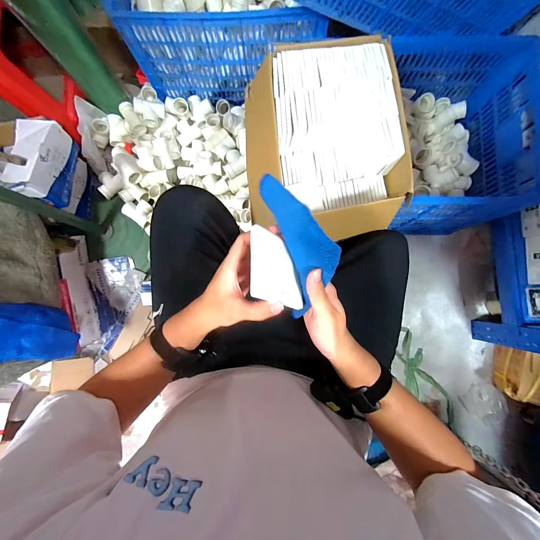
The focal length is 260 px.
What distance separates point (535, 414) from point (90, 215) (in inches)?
68.81

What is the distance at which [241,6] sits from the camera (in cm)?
77.0

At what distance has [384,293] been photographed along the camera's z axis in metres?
0.529

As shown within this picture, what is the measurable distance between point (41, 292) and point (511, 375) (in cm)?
158.4

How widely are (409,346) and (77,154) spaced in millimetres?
1440

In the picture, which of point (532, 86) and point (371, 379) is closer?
point (371, 379)

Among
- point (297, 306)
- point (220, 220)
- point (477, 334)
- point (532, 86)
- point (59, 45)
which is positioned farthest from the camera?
point (477, 334)

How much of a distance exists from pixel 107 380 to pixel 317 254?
30.5 centimetres

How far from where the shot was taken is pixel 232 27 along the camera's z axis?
776 mm

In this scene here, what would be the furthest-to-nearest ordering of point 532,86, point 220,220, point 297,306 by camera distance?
point 532,86, point 220,220, point 297,306

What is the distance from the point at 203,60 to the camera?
2.904ft

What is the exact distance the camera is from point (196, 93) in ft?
3.360

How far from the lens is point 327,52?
538 mm

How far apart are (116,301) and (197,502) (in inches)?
40.23

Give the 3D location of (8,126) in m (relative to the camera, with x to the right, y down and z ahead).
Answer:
(-0.833, -0.457, 0.846)

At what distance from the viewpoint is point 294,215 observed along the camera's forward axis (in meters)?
0.317

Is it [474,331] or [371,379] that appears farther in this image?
[474,331]

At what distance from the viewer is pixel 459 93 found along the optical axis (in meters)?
0.889

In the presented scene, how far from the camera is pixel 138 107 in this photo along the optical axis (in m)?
0.962

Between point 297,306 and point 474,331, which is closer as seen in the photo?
point 297,306

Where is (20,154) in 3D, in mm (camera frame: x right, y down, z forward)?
(-777, -360, 826)

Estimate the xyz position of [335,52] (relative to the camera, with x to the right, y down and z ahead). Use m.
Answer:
(0.136, -0.449, 0.540)

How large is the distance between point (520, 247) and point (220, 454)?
109.6cm
